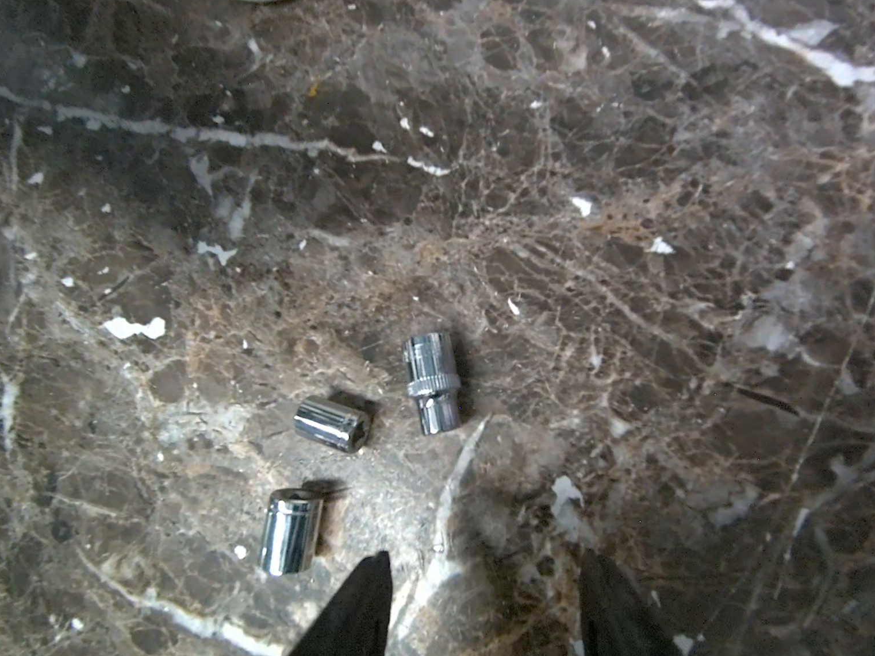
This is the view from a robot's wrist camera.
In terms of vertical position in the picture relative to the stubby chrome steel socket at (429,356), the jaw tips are further down.
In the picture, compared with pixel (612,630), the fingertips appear higher.
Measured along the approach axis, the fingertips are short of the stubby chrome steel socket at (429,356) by 4.3 centimeters.
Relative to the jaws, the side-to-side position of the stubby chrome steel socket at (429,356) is 1.6 centimeters to the left.
